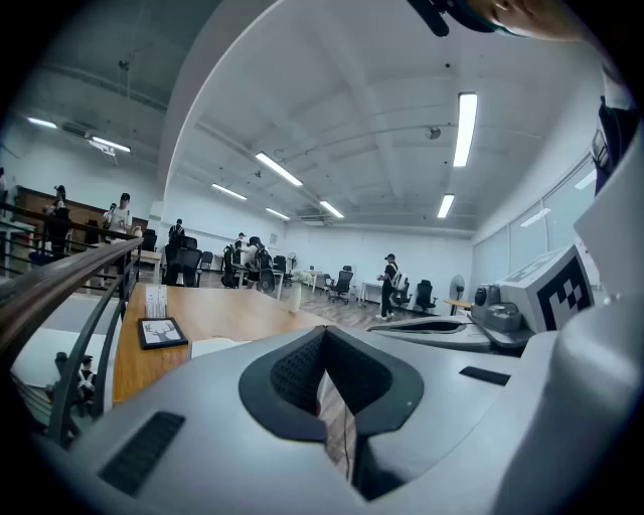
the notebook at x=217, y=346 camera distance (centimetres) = 41.2
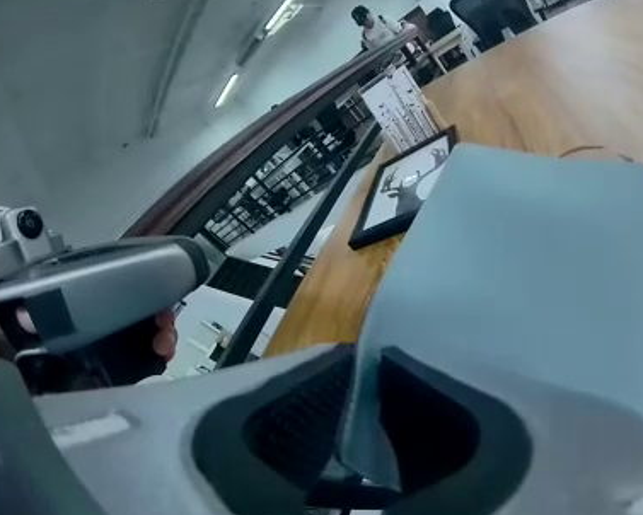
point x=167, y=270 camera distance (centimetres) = 10.4
